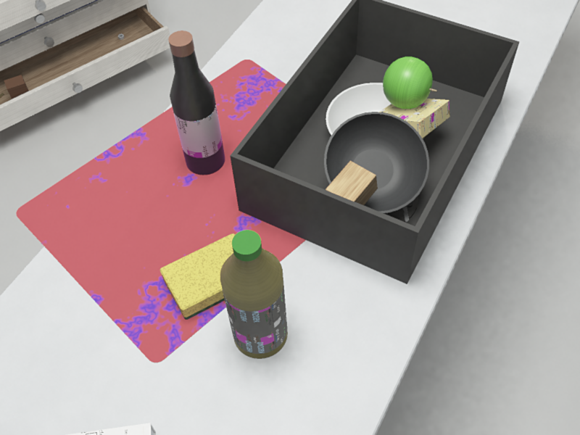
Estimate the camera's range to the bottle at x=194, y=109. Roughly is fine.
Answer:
89 centimetres
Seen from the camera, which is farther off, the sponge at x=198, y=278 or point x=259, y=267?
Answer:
the sponge at x=198, y=278
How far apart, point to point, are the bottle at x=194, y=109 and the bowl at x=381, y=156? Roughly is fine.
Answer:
27 centimetres
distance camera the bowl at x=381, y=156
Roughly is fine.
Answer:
95 centimetres
